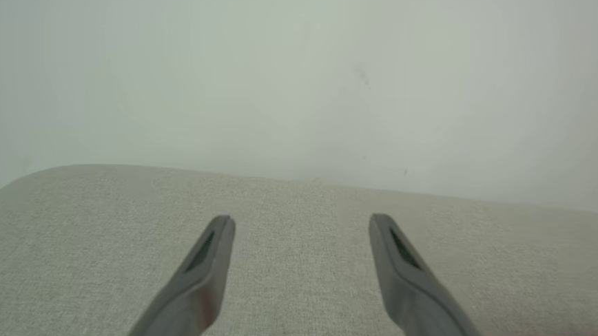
Checking point (555, 206) against point (96, 28), the one with less depth is point (96, 28).
Of the two, point (348, 133) and point (383, 12), the farther is point (348, 133).
The camera is separated from point (242, 278) by 24 cm.
